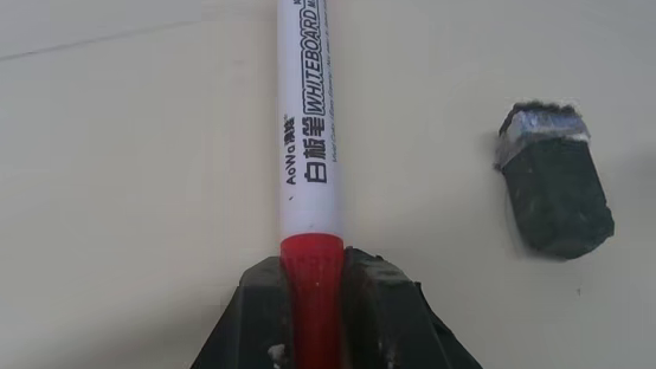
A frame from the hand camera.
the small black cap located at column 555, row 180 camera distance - 106 mm.
